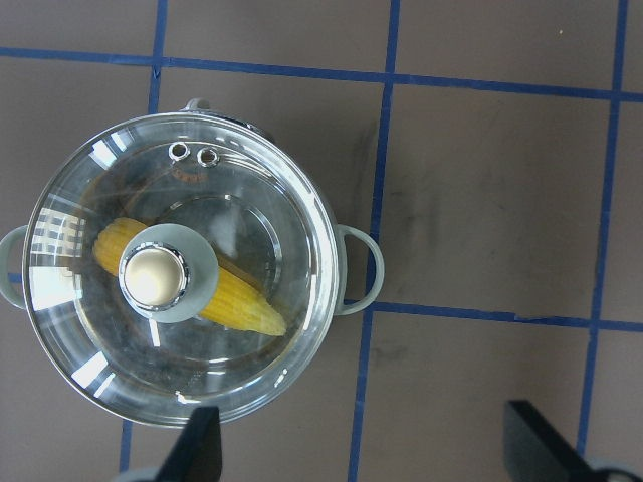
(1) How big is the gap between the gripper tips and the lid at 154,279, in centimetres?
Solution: 18.1 centimetres
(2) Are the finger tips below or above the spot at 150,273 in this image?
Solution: below
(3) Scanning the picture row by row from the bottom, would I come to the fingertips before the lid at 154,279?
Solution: yes
